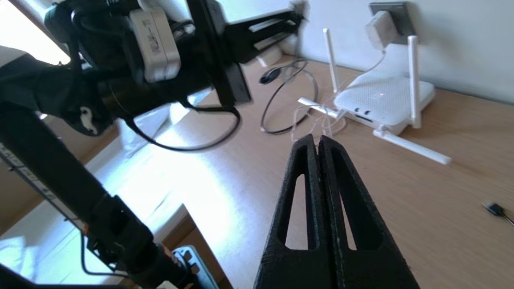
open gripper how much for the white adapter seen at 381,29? 5.2 cm wide.
